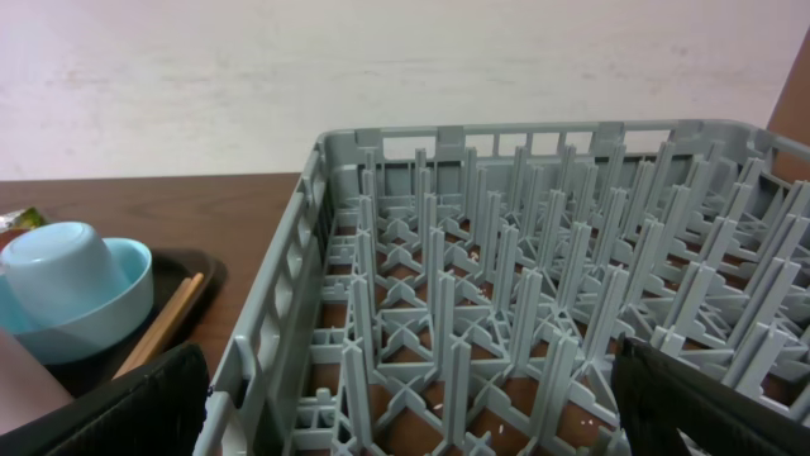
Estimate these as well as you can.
- Please find the distance between the white cup at (66, 278) and the gripper's fingertips. Reply in plain English.
- Distance from the fingertips to the white cup at (66, 278): 30.1 cm.
